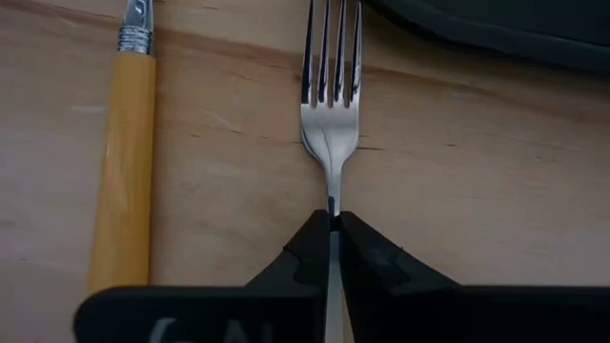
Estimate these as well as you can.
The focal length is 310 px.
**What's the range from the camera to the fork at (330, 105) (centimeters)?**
10.9 centimeters

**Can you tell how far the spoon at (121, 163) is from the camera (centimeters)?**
9.6 centimeters

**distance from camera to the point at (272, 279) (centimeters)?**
6.0 centimeters

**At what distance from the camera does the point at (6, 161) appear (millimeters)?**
100 millimeters

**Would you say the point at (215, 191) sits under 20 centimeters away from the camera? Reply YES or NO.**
YES

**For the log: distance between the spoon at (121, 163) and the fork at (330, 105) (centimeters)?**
7.1 centimeters

